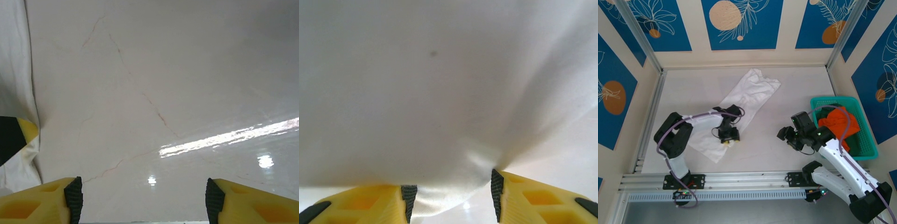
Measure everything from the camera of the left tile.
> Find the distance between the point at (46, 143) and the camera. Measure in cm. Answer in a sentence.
Along the camera's viewing axis, the point at (46, 143) is 31.3 centimetres out.
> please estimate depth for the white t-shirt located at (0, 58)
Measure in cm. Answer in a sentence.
From where the picture was taken, the white t-shirt located at (0, 58) is about 29.2 centimetres away.
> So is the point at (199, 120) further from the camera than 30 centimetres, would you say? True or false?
False
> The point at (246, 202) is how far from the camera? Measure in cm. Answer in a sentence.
Relative to the camera, the point at (246, 202) sits at a depth of 7.1 centimetres.
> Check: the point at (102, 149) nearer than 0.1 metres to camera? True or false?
False
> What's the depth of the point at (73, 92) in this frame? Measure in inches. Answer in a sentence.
From the lens, the point at (73, 92) is about 10.0 inches away.
